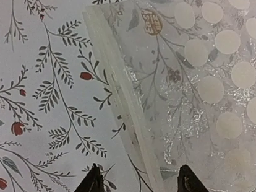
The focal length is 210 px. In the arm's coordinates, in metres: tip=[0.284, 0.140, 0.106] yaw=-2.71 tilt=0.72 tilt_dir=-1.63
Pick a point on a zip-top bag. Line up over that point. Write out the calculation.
Zip-top bag: at (216, 68)
Spot straight below the gripper: (98, 142)
Offset right in the image ~ 0.147 m
Offset up in the image ~ 0.075 m
Image right, in the arm's axes = (cos(yaw), sin(yaw)) = (cos(-2.71), sin(-2.71)) = (-0.908, -0.418)
Image up, in the arm's axes = (-sin(yaw), cos(yaw)) = (0.418, -0.908)
Move = offset right * image right + offset up * image up = 0.147 * (-0.908, -0.418) + 0.075 * (0.418, -0.908) = (-0.102, -0.130) m
Goal = tip + move = (0.284, 0.140) + (-0.102, -0.130) = (0.182, 0.010) m
Length of the move = sqrt((-0.102)**2 + (-0.130)**2) = 0.165 m
Already lined up (within 0.02 m)? 0.165 >= 0.02, so no
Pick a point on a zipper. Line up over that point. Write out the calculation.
Zipper: at (114, 84)
Spot straight below the gripper: (98, 142)
Offset right in the image ~ 0.017 m
Offset up in the image ~ 0.055 m
Image right, in the arm's axes = (cos(yaw), sin(yaw)) = (cos(-2.71), sin(-2.71)) = (-0.908, -0.418)
Image up, in the arm's axes = (-sin(yaw), cos(yaw)) = (0.418, -0.908)
Move = offset right * image right + offset up * image up = 0.017 * (-0.908, -0.418) + 0.055 * (0.418, -0.908) = (0.008, -0.057) m
Goal = tip + move = (0.284, 0.140) + (0.008, -0.057) = (0.292, 0.083) m
Length of the move = sqrt(0.008**2 + (-0.057)**2) = 0.058 m
Already lined up (within 0.02 m)? 0.058 >= 0.02, so no
